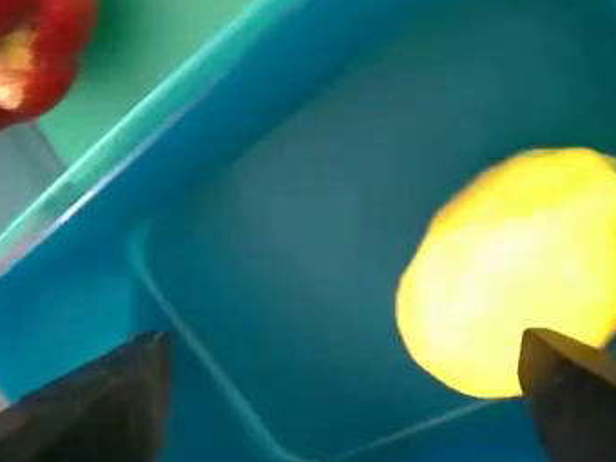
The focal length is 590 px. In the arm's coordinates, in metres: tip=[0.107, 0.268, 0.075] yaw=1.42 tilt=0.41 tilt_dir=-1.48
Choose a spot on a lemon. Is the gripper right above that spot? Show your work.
Lemon: at (531, 270)
Going straight down, the gripper lands at: (440, 211)
Error right in the image ≈ 0.027 m
Error up in the image ≈ 0.006 m, ignoring height (the point only appears below the landing spot because of the viewpoint)
Image right, in the arm's axes = (cos(yaw), sin(yaw)) = (cos(1.42), sin(1.42)) = (0.150, 0.989)
Image up, in the arm's axes = (-sin(yaw), cos(yaw)) = (-0.989, 0.150)
Move = error right × image right + error up × image up = 0.027 × (0.150, 0.989) + 0.006 × (-0.989, 0.150) = (-0.002, 0.028) m
Target = tip + move = (0.107, 0.268) + (-0.002, 0.028) = (0.105, 0.296) m
Distance to move = √((-0.002)² + 0.028²) = 0.028 m
Lined up (within 0.02 m)? 0.028 ≥ 0.02, so no
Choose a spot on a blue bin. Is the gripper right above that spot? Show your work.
Blue bin: at (263, 270)
Going straight down, the gripper lands at: (440, 211)
Error right in the image ≈ -0.056 m
Error up in the image ≈ -0.030 m
Image right, in the arm's axes = (cos(yaw), sin(yaw)) = (cos(1.42), sin(1.42)) = (0.150, 0.989)
Image up, in the arm's axes = (-sin(yaw), cos(yaw)) = (-0.989, 0.150)
Move = error right × image right + error up × image up = -0.056 × (0.150, 0.989) + (-0.030) × (-0.989, 0.150) = (0.021, -0.060) m
Target = tip + move = (0.107, 0.268) + (0.021, -0.060) = (0.128, 0.208) m
Distance to move = √(0.021² + (-0.060)²) = 0.064 m
Lined up (within 0.02 m)? 0.064 ≥ 0.02, so no
